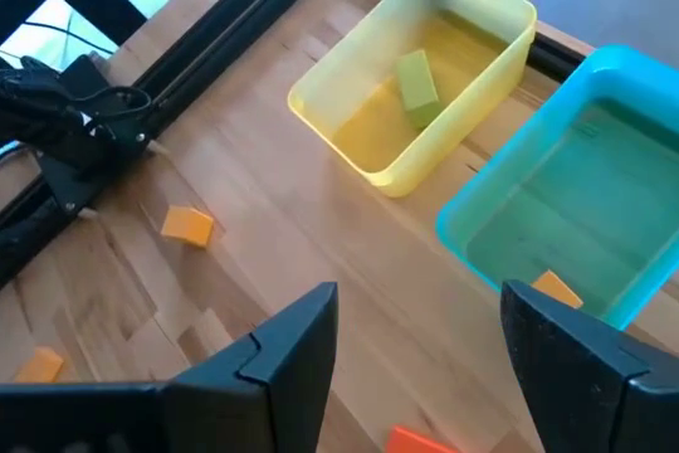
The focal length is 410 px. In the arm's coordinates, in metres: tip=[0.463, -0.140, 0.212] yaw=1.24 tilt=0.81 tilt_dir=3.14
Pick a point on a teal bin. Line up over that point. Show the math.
Teal bin: pixel (604, 178)
Where the gripper would land: (490, 361)
Gap right in the image ~ 0.102 m
Gap up in the image ~ 0.140 m
Image right, in the arm's axes = (cos(yaw), sin(yaw)) = (cos(1.24), sin(1.24)) = (0.325, 0.946)
Image up, in the arm's axes = (-sin(yaw), cos(yaw)) = (-0.946, 0.325)
Move = gap right * image right + gap up * image up = 0.102 * (0.325, 0.946) + 0.140 * (-0.946, 0.325) = (-0.099, 0.142) m
Goal = tip + move = (0.463, -0.140) + (-0.099, 0.142) = (0.364, 0.002) m
Length of the move = sqrt((-0.099)**2 + 0.142**2) = 0.173 m
Lined up already (within 0.02 m)? 0.173 >= 0.02, so no
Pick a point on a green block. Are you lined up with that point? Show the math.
Green block: pixel (415, 81)
Where the gripper would land: (490, 361)
Gap right in the image ~ -0.043 m
Gap up in the image ~ 0.249 m
Image right, in the arm's axes = (cos(yaw), sin(yaw)) = (cos(1.24), sin(1.24)) = (0.325, 0.946)
Image up, in the arm's axes = (-sin(yaw), cos(yaw)) = (-0.946, 0.325)
Move = gap right * image right + gap up * image up = -0.043 * (0.325, 0.946) + 0.249 * (-0.946, 0.325) = (-0.250, 0.040) m
Goal = tip + move = (0.463, -0.140) + (-0.250, 0.040) = (0.213, -0.100) m
Length of the move = sqrt((-0.250)**2 + 0.040**2) = 0.253 m
Lined up (within 0.02 m)? 0.253 >= 0.02, so no
